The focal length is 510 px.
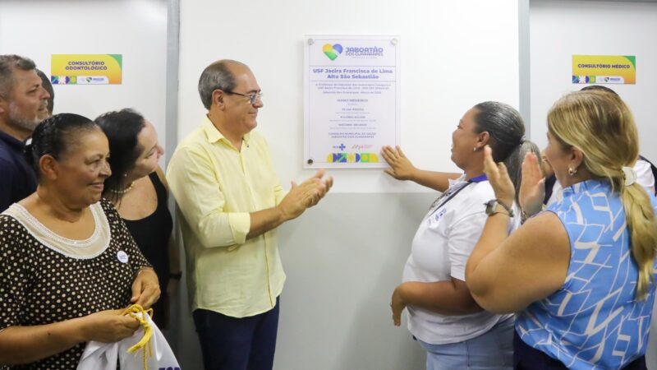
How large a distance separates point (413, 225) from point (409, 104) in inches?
23.2

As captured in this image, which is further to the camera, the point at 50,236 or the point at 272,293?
the point at 272,293

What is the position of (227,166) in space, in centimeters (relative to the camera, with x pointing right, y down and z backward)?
(-40, -7, -202)

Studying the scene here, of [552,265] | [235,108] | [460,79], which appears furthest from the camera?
[460,79]

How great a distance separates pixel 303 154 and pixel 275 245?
1.58 feet

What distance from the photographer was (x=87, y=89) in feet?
8.24

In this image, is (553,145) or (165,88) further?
(165,88)

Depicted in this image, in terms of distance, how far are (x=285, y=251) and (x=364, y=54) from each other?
1.01m

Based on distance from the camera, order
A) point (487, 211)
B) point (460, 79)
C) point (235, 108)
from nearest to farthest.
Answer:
1. point (487, 211)
2. point (235, 108)
3. point (460, 79)

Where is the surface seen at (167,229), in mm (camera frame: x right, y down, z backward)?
(-653, 181, -2057)

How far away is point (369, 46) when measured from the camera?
2416mm

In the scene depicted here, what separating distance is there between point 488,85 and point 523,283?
4.73ft

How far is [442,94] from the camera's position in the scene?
8.09ft

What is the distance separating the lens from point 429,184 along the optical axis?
2396 mm

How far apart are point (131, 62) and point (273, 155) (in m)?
0.85

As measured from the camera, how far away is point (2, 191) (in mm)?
1608

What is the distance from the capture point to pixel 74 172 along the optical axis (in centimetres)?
137

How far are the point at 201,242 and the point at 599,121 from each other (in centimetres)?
140

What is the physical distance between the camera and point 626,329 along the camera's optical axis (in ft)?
4.24

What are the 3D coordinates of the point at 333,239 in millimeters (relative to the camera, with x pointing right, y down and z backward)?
(22, 265, -2465)

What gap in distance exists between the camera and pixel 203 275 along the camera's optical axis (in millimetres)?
2010

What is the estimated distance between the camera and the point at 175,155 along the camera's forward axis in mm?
1991
